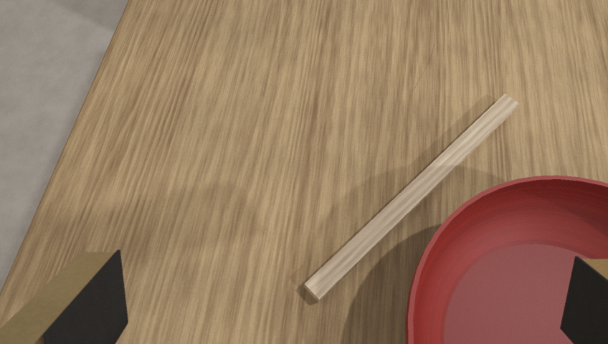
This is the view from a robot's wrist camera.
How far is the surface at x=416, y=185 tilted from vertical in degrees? 90
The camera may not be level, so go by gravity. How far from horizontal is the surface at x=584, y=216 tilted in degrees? 50
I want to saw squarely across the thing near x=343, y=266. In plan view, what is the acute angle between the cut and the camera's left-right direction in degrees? 46
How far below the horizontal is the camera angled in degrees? 63
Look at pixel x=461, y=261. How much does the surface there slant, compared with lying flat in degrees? 32
